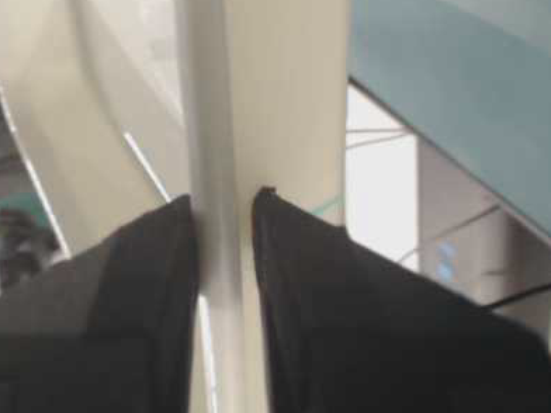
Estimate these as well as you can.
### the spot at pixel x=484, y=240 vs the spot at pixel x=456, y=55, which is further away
the spot at pixel x=484, y=240

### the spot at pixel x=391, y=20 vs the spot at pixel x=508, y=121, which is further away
the spot at pixel x=391, y=20

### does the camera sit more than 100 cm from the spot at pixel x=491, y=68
no

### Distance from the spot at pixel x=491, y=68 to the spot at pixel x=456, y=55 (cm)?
That's roughly 4 cm.

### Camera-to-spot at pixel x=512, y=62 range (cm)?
Around 64 cm.

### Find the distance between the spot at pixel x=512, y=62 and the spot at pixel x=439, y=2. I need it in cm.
About 9 cm apart.

